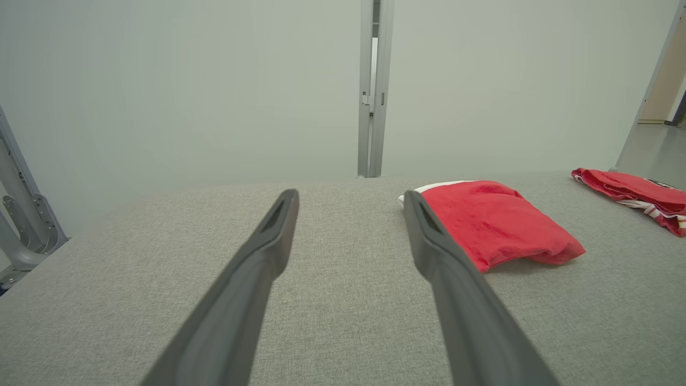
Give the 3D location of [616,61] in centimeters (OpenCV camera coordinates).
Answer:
(86.7, -38.7, 78.3)

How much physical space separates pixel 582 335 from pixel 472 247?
0.119 metres

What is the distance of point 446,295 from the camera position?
0.071m

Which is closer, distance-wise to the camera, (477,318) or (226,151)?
(477,318)

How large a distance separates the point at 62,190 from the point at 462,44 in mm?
1274

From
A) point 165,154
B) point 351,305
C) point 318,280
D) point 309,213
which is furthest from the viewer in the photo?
point 165,154

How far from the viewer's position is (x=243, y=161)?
801mm

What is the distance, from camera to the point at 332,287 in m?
0.271

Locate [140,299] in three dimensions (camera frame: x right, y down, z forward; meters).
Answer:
(-0.207, 0.119, 0.258)

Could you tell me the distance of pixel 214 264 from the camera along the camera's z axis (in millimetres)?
300

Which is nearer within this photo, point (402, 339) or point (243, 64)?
point (402, 339)

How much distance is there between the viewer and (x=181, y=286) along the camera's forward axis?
274 mm

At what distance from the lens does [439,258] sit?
8.0 cm

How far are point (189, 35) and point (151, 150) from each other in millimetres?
347

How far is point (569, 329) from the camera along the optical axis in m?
0.230

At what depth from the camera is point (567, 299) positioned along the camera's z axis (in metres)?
0.258

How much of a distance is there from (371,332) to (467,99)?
0.764 meters
